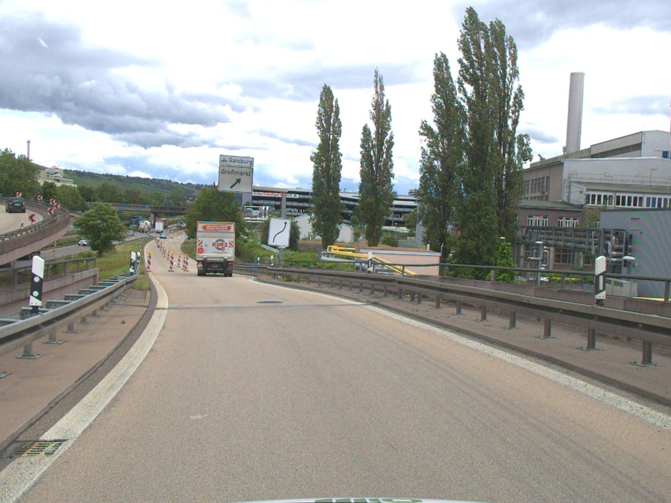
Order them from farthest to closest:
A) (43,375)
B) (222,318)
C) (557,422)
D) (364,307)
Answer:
(364,307) → (222,318) → (43,375) → (557,422)

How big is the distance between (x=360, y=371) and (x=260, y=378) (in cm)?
130

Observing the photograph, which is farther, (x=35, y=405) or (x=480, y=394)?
(x=480, y=394)

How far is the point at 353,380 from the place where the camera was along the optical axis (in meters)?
7.97

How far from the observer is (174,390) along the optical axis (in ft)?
24.3

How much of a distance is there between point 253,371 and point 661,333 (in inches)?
191

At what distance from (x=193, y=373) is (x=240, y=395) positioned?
1.56 m

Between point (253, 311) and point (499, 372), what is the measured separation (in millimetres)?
9319

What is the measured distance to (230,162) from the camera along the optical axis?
2142 inches

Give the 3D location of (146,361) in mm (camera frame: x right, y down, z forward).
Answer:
(-2570, 1425, 9222)

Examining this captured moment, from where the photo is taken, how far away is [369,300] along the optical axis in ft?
63.3

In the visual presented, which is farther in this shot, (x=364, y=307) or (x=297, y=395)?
(x=364, y=307)

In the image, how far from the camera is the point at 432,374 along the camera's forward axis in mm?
8213

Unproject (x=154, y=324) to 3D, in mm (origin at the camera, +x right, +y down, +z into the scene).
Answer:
(-3647, 1406, 13639)

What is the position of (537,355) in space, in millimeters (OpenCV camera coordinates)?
(2863, 1409, 9630)

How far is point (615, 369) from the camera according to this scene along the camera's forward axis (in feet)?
26.2

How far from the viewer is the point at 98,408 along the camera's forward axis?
645 centimetres

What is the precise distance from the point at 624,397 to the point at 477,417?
69.6 inches

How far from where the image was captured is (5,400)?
641 cm

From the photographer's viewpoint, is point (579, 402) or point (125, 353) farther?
point (125, 353)

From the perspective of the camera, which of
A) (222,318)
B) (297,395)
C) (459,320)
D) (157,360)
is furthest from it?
(222,318)

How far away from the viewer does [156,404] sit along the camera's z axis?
6.71 meters

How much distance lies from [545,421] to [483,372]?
230 cm
